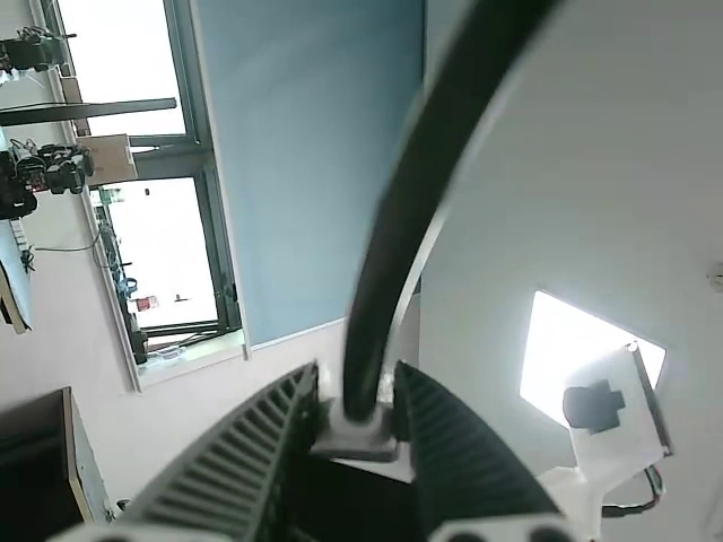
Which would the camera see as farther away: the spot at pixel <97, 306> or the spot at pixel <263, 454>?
spot at pixel <97, 306>
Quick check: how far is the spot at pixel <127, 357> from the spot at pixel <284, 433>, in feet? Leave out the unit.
7.2
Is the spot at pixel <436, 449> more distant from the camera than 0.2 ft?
Yes.
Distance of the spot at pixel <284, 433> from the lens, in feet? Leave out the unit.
0.3
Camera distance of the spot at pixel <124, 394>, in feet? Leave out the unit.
7.0
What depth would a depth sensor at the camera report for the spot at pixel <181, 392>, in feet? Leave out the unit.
7.3
